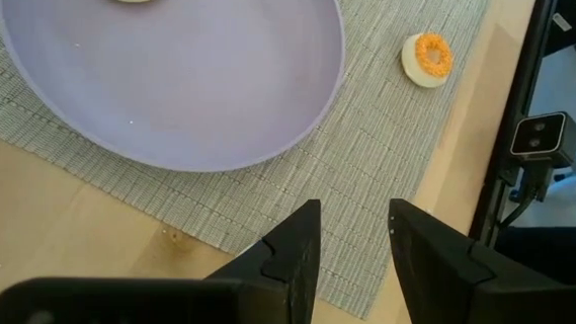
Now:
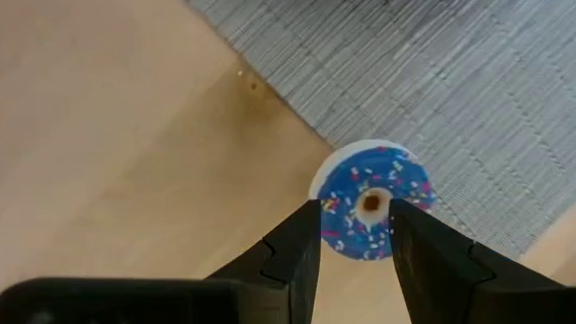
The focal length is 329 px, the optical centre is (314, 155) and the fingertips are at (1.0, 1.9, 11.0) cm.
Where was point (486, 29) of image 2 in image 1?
[303, 159]
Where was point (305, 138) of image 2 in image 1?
[215, 255]
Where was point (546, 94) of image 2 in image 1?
[353, 180]
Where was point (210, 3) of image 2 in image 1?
[136, 198]
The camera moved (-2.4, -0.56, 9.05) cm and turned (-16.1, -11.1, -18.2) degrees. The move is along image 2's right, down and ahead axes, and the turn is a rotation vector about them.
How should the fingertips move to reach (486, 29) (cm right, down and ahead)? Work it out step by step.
In image 1: (303, 159)
Lens distortion: small
Without the rotation = (303, 159) rotated by (16.1, 11.1, 18.2) degrees = (382, 72)
Parallax in x = 382 - 486 = -104 px
Pixels from centre = 382 - 314 = 68 px
Depth = (focal length * move right - pixels from centre * move ahead) / parallax = (329 * (-2.4) - 68 * 9.05) / (-104) = (-789.6 - 615.4) / (-104) = -1405 / (-104) = 13.5 cm
Right of the camera = (x - centre x) * depth / focal length = (486 - 314) * 13.5 / 329 = 7.1 cm
Down from the camera = (y - centre y) * depth / focal length = (29 - 155) * 13.5 / 329 = -5.2 cm
From the fingertips = (right, down, depth) - fingertips = (7.1, -5.2, 13.5) - (1.0, 1.9, 11.0) = (6.1, -7.1, 2.5) cm
Would the fingertips close on that exact spot? no
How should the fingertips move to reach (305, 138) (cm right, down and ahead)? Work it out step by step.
In image 1: (215, 255)
Lens distortion: small
Without the rotation = (215, 255) rotated by (16.1, 11.1, 18.2) degrees = (273, 136)
Parallax in x = 273 - 305 = -32 px
Pixels from centre = 273 - 314 = -41 px
Depth = (focal length * move right - pixels from centre * move ahead) / parallax = (329 * (-2.4) - (-41) * 9.05) / (-32) = (-789.6 - (-371.05)) / (-32) = -418.55 / (-32) = 13.1 cm
Right of the camera = (x - centre x) * depth / focal length = (305 - 314) * 13.1 / 329 = -0.4 cm
Down from the camera = (y - centre y) * depth / focal length = (138 - 155) * 13.1 / 329 = -0.7 cm
From the fingertips = (right, down, depth) - fingertips = (-0.4, -0.7, 13.1) - (1.0, 1.9, 11.0) = (-1.4, -2.6, 2.1) cm
Would the fingertips close on that exact spot? no
